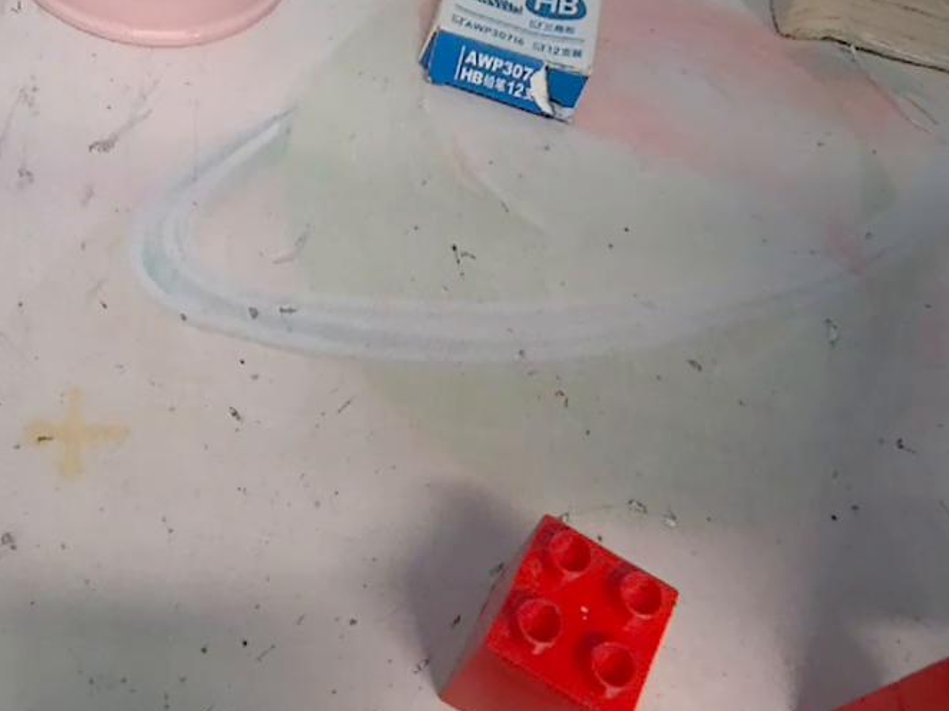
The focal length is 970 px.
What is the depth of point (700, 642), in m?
0.24
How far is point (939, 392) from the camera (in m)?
0.28
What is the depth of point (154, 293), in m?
0.26
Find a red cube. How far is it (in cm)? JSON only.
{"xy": [545, 683], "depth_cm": 19.1}
